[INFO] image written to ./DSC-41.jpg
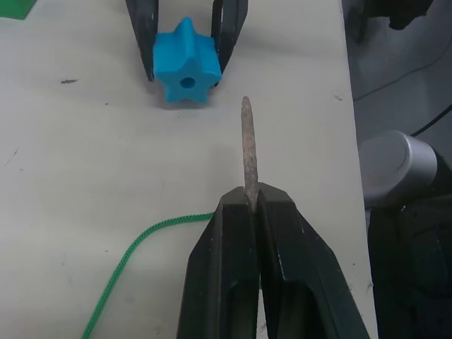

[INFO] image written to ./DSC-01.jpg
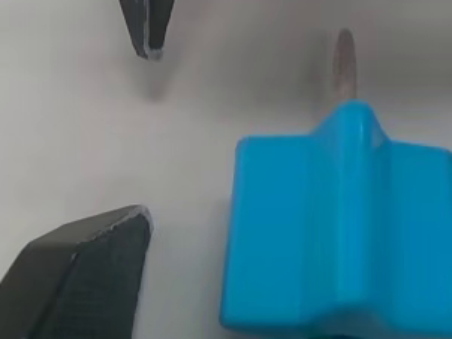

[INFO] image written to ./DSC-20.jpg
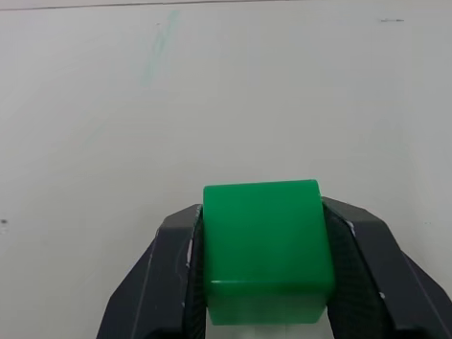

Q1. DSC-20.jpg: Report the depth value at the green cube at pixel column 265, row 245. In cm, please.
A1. About 8.0 cm.

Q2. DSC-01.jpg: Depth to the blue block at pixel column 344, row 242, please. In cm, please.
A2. About 7.4 cm.

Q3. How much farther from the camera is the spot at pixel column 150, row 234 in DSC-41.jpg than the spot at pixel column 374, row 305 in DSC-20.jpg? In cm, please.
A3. 5.8 cm.

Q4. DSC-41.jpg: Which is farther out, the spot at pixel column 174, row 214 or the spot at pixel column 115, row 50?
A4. The spot at pixel column 115, row 50.

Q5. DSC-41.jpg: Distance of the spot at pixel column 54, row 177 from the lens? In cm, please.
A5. About 12.1 cm.

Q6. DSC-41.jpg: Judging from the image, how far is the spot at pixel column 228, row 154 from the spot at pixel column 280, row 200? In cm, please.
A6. About 6.6 cm.

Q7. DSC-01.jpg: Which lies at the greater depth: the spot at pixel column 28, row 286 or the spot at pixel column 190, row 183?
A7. The spot at pixel column 190, row 183.

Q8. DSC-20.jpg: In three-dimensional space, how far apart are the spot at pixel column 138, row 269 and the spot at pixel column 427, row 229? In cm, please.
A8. About 8.3 cm.

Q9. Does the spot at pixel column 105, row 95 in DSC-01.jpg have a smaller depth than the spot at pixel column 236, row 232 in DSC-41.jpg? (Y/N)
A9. N.

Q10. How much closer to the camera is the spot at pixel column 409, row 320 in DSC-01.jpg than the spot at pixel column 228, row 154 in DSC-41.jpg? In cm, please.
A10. 6.8 cm.

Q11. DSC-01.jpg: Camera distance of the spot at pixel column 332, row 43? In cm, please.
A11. About 12.0 cm.

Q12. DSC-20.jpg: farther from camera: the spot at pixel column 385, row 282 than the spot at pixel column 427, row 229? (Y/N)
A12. N.

